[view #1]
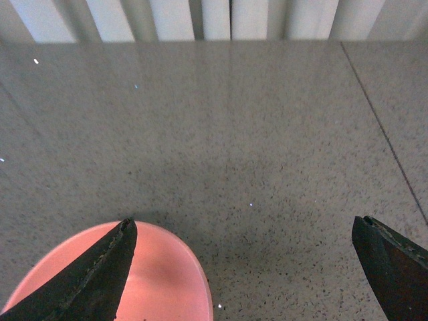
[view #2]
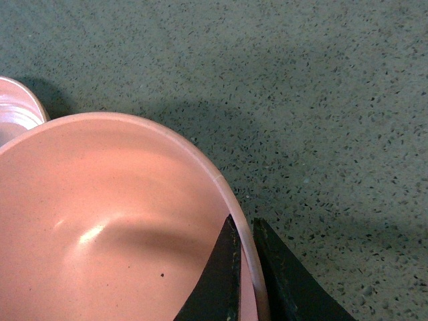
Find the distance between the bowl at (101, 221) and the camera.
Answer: 5.5 inches
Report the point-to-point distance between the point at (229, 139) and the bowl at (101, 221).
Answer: 3.5 inches
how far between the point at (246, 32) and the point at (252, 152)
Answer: 3.7 inches
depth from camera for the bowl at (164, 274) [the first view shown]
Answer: 9.3 inches
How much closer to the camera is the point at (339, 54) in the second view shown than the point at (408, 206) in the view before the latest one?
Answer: 4.1 inches
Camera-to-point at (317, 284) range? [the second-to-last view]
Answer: 9.1 inches
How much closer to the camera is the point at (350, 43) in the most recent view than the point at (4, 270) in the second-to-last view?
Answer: 3.2 inches
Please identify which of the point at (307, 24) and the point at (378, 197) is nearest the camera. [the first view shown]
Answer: the point at (378, 197)
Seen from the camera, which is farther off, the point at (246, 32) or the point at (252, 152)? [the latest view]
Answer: the point at (246, 32)
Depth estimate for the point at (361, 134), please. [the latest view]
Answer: 5.9 inches
